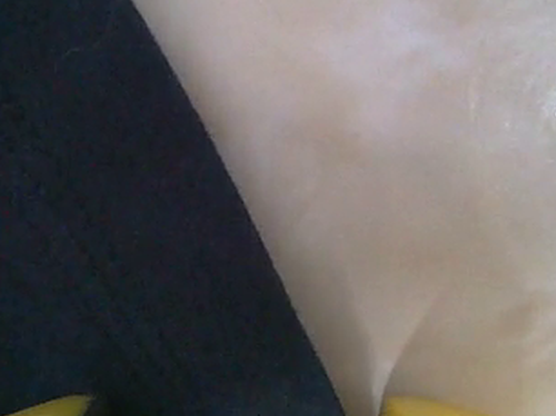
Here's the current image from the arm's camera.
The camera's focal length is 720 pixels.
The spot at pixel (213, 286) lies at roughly 8.6cm from the camera.
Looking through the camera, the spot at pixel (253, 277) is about 8.6cm away.
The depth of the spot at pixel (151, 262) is 8.4cm.
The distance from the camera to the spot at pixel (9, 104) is 7.6cm.
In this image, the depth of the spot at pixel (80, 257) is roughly 8.3cm.
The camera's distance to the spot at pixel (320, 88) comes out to 7.6cm.
